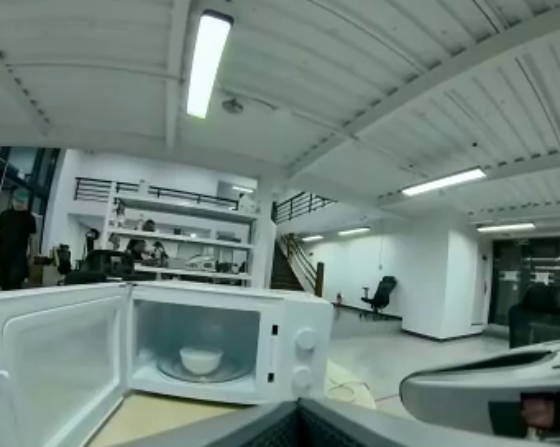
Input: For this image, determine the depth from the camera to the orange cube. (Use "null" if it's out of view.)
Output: null
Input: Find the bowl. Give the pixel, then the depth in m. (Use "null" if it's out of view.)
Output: (201,360), 0.50 m
